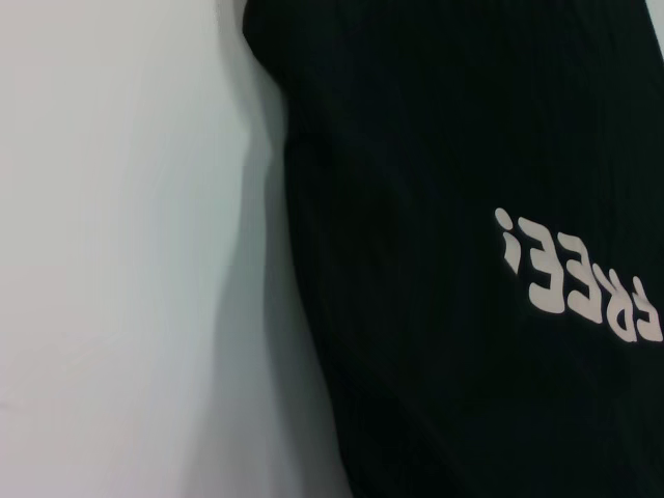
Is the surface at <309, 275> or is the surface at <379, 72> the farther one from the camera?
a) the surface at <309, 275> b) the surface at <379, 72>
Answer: b) the surface at <379, 72>
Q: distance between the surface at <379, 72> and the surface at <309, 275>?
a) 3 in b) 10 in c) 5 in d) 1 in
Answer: c) 5 in
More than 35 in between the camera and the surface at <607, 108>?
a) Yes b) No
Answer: b) No
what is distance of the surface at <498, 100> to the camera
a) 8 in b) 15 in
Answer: b) 15 in
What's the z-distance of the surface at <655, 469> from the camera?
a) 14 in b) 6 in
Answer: a) 14 in
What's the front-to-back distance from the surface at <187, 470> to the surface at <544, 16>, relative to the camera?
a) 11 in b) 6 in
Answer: a) 11 in
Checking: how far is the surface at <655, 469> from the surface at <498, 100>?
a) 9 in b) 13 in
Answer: a) 9 in
